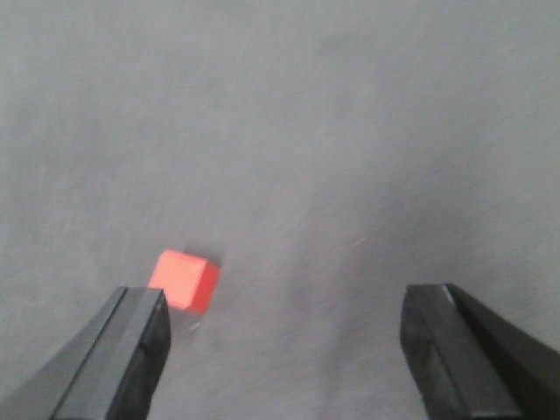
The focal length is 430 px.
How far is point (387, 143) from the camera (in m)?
0.36
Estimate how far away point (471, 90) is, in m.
0.36
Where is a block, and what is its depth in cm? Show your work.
Location: (187, 277)
Opposite edges: (154, 271), (212, 290)
Apparent span = √((212 − 154)² + (290 − 271)²) = 61 px
Physical span ≈ 4.7 cm
Depth = focal length × physical span / apparent span = 430 × 4.7 / 61 = 33.1 cm
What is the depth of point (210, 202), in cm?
36.5
